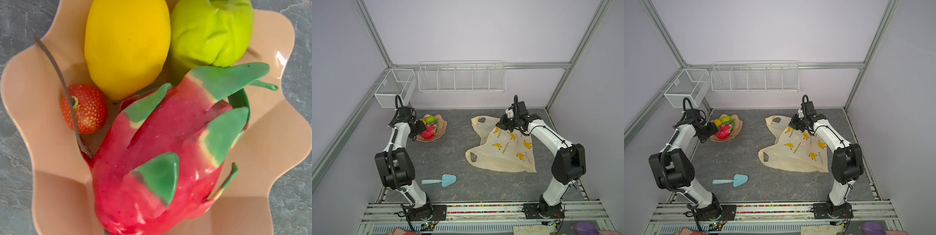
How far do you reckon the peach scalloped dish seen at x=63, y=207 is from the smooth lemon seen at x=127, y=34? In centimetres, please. 12.2 cm
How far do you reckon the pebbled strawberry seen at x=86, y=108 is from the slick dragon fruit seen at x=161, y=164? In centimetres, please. 7.3 cm
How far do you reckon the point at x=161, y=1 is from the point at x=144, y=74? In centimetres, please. 4.6 cm
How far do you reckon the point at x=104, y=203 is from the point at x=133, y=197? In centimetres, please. 2.2 cm
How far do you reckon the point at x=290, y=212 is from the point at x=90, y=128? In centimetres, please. 27.7 cm
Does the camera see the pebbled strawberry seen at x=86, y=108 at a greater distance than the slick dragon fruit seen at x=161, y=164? Yes
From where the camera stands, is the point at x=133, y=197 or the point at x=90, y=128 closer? The point at x=133, y=197
